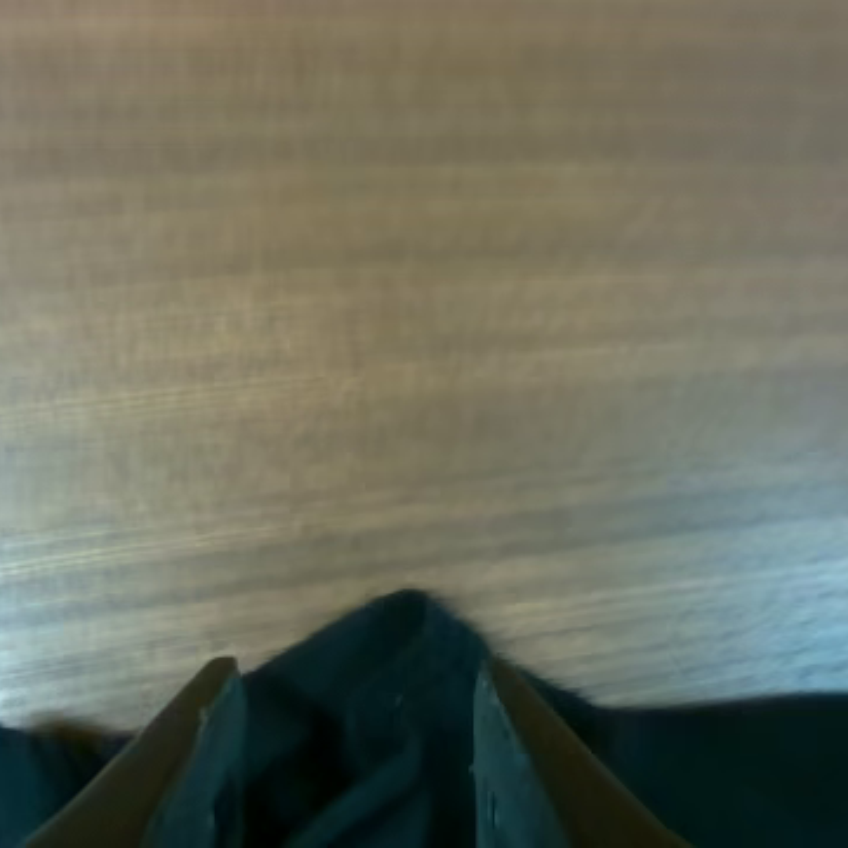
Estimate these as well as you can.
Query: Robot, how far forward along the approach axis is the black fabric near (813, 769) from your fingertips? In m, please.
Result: Looks like 0.084 meters.
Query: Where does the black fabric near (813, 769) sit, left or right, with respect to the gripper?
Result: Going by the photo, right.
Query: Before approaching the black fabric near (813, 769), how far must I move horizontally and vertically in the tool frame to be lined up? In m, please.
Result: Move 0.131 meters to the right and 0.115 meters down.
